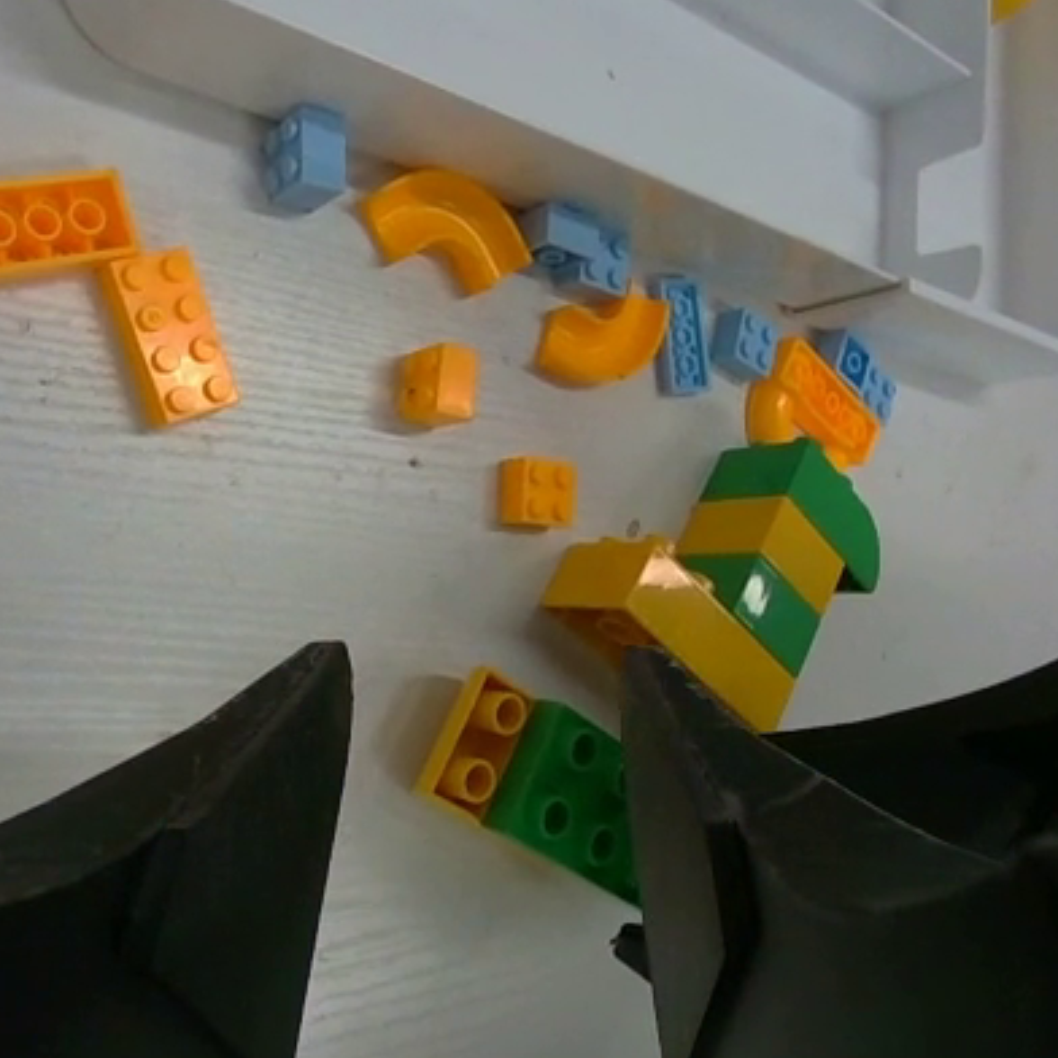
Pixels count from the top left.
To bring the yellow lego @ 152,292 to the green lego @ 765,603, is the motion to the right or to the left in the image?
right
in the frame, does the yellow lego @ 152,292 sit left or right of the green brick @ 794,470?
left
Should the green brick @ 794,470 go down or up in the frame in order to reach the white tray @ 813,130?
up
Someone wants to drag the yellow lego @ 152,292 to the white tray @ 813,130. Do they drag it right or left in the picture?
right
